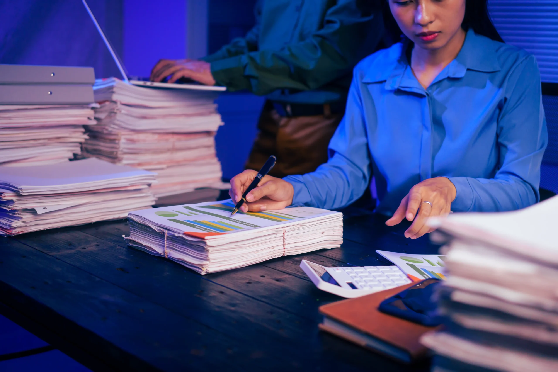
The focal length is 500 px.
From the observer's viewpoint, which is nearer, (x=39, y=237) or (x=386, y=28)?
(x=39, y=237)

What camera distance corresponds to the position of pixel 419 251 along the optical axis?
1060 millimetres

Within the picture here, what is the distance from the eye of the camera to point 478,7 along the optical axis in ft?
4.58

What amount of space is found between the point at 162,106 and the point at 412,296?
1.17 meters

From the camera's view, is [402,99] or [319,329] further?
[402,99]

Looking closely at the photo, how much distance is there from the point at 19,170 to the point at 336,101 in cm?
120

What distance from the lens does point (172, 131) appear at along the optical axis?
167 cm

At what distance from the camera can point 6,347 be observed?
165cm

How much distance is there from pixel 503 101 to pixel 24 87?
1.32 metres

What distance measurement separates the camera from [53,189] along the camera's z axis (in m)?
1.16

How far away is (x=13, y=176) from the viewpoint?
1.22m

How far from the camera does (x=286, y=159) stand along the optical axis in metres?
2.15

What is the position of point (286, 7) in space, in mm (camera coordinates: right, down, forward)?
(30, -731, 2053)

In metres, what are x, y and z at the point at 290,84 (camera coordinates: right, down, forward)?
(0.04, -0.38, 1.89)

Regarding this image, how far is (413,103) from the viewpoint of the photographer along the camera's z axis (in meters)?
1.47

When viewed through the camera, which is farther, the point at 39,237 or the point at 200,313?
the point at 39,237

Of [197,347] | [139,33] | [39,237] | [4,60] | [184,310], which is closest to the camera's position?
[197,347]

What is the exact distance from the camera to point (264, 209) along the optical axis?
46.2 inches

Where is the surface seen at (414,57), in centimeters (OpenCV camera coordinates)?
(41, -39, 151)

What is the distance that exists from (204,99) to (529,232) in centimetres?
144

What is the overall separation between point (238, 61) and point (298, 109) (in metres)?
0.37

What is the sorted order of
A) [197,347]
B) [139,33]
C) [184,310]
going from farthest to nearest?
[139,33] → [184,310] → [197,347]

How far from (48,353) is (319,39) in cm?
148
